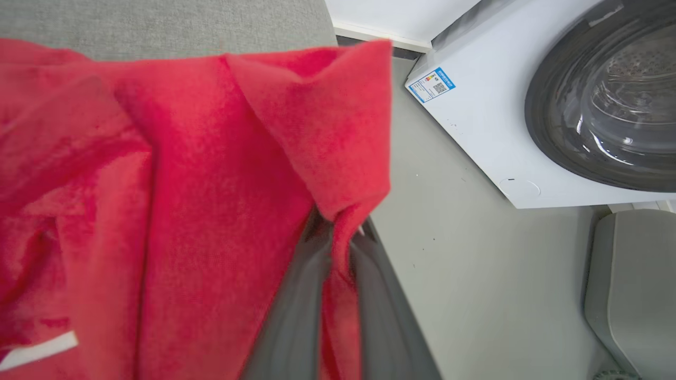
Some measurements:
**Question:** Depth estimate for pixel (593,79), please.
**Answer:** 440 mm

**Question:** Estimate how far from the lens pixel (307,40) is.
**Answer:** 205 mm

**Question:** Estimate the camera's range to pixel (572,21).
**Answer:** 415 mm

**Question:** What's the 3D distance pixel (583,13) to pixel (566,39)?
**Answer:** 51 mm

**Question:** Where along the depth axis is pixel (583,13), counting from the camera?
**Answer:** 419 mm

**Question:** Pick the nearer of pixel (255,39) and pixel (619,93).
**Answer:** Pixel (255,39)

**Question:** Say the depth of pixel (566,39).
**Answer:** 431 mm

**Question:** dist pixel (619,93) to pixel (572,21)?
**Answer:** 164 mm

